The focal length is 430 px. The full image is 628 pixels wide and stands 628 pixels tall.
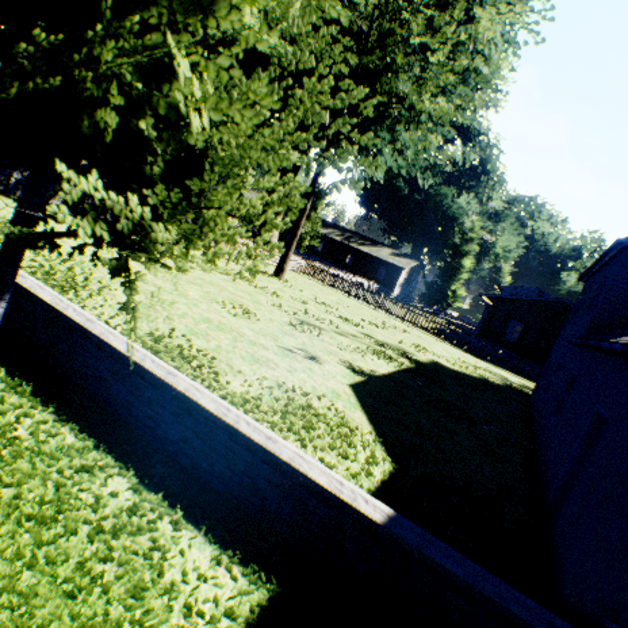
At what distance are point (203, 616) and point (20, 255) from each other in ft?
10.3

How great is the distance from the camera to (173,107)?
3276mm

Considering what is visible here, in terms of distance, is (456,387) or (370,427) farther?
(456,387)

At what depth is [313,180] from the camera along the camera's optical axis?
84.8 ft

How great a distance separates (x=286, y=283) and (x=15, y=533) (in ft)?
75.7

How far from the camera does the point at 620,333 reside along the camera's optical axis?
30.5 feet

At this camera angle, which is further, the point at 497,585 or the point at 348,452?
the point at 348,452

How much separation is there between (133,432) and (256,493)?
5.77ft

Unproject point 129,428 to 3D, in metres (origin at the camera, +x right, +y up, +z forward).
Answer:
(-2.16, -1.36, 5.41)

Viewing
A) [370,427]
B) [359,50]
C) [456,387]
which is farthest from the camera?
[359,50]

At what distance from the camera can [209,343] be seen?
32.2ft

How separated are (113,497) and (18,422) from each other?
1.41 meters

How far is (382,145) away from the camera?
29378mm

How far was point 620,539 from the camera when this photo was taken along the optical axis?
483cm

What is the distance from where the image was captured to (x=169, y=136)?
11.1 ft

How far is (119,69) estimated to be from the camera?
2936mm

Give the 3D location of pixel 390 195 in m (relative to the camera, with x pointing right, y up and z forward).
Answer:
(12.05, 18.30, 66.05)

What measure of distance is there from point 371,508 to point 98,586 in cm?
229

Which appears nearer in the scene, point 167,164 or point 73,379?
point 167,164

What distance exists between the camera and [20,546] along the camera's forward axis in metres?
3.38

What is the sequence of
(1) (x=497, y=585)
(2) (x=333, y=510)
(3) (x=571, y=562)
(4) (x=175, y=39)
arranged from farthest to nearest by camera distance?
1. (3) (x=571, y=562)
2. (2) (x=333, y=510)
3. (1) (x=497, y=585)
4. (4) (x=175, y=39)

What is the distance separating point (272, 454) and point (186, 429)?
118 centimetres

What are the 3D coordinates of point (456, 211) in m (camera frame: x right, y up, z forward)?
(21.69, 15.39, 63.36)
